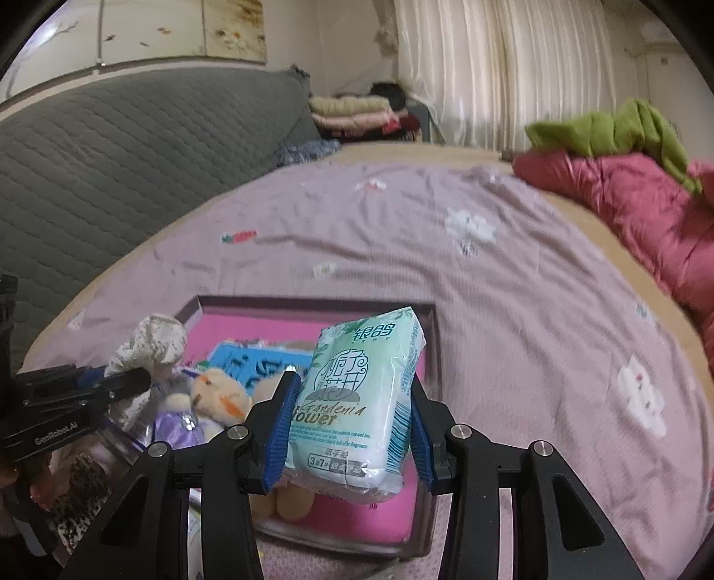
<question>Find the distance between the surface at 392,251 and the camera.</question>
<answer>40.0 cm</answer>
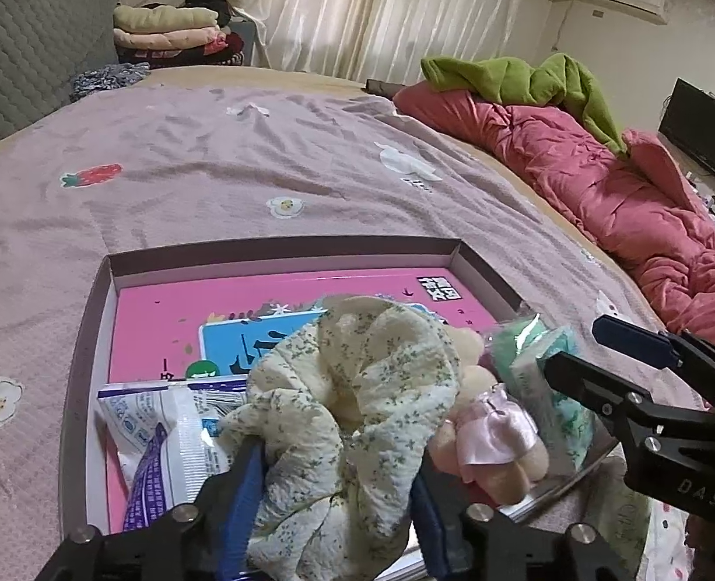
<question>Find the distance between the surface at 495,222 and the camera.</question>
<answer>45.8 cm</answer>
